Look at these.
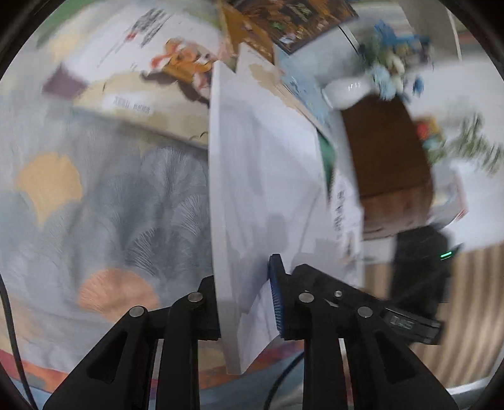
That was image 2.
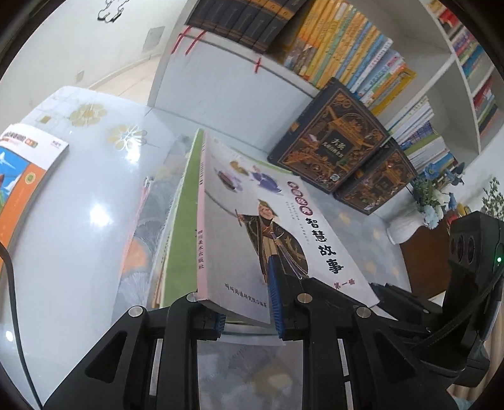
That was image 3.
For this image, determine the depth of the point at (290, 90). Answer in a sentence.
The camera is 31.6 centimeters from the point at (290, 90).
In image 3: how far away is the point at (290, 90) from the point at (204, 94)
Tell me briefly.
Around 16.2 centimeters, point to point.
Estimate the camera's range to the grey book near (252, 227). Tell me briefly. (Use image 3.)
Close to 15.2 centimeters.
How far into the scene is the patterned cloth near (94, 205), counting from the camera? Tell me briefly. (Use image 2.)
Depth: 9.4 centimeters.
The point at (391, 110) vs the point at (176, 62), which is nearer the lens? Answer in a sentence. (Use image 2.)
That would be the point at (176, 62).
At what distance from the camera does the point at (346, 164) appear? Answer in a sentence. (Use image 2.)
Its depth is about 46.1 centimeters.
